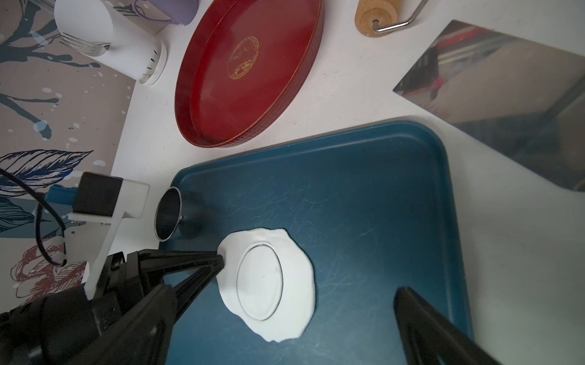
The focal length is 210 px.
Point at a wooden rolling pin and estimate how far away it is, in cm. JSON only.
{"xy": [372, 14], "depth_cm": 19.3}
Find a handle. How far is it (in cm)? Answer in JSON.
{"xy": [171, 20], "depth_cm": 49.0}
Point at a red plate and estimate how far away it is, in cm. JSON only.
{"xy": [250, 53], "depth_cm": 32.4}
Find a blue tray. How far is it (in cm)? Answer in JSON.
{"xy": [356, 192], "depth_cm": 18.8}
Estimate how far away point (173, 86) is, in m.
0.465
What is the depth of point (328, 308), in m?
0.178
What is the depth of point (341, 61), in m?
0.234
